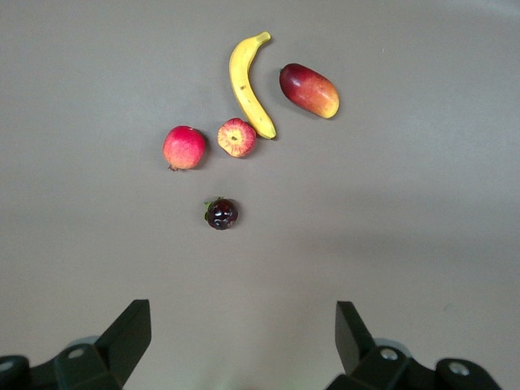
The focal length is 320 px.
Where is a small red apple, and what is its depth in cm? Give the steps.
Location: (237, 136)
Endpoints: (224, 124), (251, 151)
Apparent span = sqrt((251 - 224)^2 + (151 - 124)^2) = 38 px
Real span: about 6.7 cm
Depth = focal length * real span / apparent span = 320 * 6.7 / 38 = 56.4 cm
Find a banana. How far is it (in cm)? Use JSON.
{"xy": [242, 56], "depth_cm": 55.8}
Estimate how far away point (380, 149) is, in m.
0.60
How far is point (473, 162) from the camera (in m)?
0.60
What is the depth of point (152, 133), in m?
0.62
